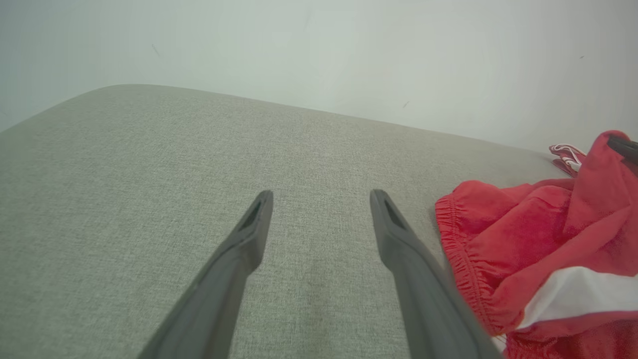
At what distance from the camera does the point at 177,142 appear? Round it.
0.27 m
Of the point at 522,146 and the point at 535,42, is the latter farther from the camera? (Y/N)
N
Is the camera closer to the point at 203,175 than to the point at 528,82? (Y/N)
Y
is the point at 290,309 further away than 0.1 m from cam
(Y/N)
Y
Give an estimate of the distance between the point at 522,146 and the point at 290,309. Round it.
0.83 m
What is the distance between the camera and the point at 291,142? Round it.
0.31 m
